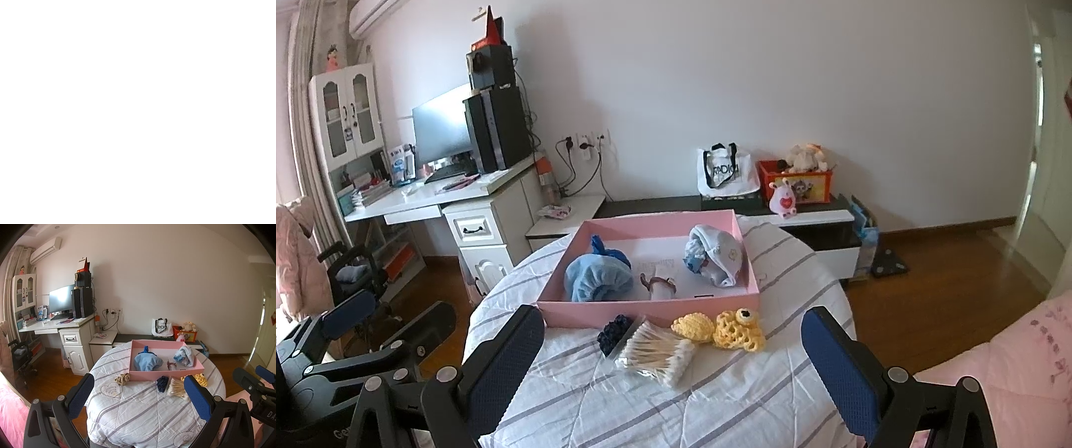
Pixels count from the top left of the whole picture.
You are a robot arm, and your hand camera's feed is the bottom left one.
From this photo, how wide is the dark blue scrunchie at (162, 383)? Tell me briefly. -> Best guess: 5.1 centimeters.
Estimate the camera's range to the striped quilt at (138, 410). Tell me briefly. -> Roughly 34.9 centimeters from the viewpoint.
